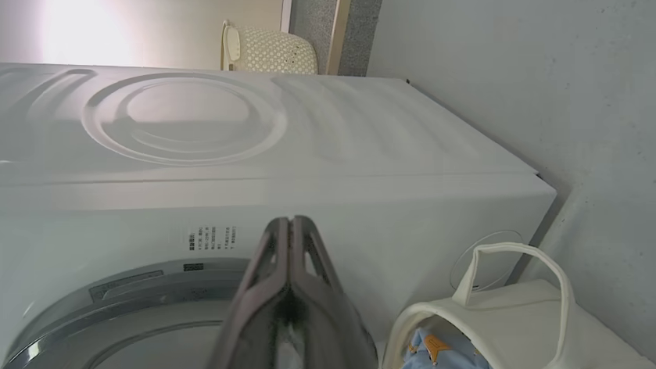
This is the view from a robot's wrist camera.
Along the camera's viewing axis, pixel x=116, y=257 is 14.4 inches out.
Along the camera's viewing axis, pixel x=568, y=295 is 14.3 inches out.
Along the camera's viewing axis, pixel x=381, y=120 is 24.4 inches out.
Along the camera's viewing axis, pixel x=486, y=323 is 16.5 inches out.
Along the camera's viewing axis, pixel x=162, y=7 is 42.9 inches out.
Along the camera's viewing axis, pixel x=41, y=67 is 20.9 inches out.
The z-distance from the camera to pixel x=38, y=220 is 12.5 inches.
